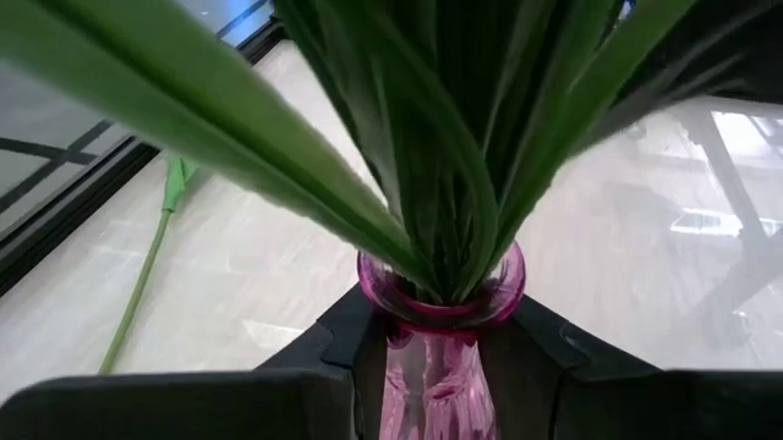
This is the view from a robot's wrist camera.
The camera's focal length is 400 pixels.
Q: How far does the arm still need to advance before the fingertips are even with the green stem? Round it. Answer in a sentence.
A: In the pointing direction, the distance still to close between the jaws and the green stem is 7 cm.
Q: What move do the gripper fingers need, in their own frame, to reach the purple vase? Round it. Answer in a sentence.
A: I can touch the purple vase with my fingertips by moving 0 cm to the right, 3 cm down and 1 cm back.
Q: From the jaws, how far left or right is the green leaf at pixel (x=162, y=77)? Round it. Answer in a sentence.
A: The off-center distance of the green leaf at pixel (x=162, y=77) from the gripper centerline is 4 cm to the left.
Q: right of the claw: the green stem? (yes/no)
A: no
